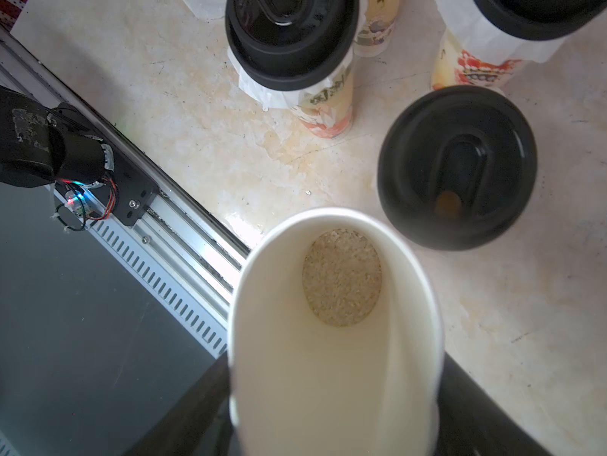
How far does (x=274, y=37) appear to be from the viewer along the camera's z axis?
0.509ft

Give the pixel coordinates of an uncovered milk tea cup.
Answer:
(408, 300)

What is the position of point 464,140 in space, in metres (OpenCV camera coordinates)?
(0.089, -0.045, 0.131)

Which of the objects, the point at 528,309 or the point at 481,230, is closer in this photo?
the point at 481,230

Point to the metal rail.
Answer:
(183, 256)

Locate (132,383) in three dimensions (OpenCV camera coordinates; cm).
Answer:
(-24.9, 21.4, 40.8)

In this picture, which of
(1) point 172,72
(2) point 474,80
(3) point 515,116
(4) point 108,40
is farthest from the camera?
(4) point 108,40

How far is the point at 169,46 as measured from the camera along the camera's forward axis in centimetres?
38.6

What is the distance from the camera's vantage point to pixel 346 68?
179 millimetres

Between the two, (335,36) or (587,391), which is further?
(587,391)

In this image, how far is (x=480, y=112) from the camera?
0.421 ft

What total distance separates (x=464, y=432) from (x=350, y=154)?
0.983ft

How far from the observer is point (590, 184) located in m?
0.261

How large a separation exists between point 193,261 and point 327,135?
0.818 ft

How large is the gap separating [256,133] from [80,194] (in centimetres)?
28.1

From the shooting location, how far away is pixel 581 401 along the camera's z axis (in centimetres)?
26.8

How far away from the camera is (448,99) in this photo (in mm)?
133

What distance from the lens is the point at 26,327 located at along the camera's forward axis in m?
0.454

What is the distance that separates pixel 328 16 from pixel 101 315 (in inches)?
18.89
